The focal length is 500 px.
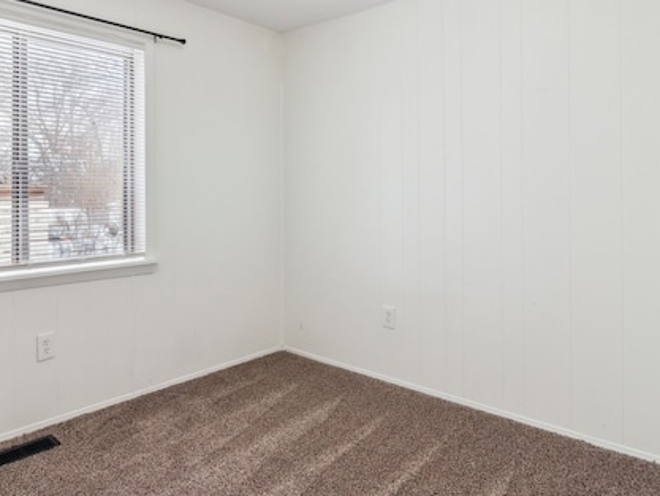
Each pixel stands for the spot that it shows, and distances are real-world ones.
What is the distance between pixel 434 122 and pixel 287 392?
5.78ft

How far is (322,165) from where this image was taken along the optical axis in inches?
134

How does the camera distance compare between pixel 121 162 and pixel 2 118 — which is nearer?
pixel 2 118

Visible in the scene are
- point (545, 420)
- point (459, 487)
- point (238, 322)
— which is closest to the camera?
point (459, 487)

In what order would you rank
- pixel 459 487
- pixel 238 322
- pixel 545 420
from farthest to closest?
1. pixel 238 322
2. pixel 545 420
3. pixel 459 487

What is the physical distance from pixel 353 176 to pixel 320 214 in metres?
0.38

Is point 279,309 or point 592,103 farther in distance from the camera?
point 279,309

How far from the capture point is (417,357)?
3069 millimetres

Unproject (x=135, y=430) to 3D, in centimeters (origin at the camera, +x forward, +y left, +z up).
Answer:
(245, 96, -88)

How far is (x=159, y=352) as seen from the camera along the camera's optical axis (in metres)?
2.93

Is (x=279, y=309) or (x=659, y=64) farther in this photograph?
(x=279, y=309)

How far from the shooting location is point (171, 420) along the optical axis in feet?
8.40

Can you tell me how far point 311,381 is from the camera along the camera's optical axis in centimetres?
316

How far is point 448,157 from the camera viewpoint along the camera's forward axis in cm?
282

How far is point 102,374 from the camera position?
105 inches

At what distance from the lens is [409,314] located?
308 cm

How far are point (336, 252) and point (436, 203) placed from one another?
2.63 feet

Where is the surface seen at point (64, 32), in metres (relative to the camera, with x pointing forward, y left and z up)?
(2.36, 1.36, 1.10)

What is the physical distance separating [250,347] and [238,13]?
2.26 metres

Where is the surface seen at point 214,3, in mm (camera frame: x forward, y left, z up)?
(2925, 720, 1517)

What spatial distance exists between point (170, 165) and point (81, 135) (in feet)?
1.78

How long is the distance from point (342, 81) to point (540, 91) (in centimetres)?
124

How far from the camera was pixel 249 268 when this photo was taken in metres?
3.46
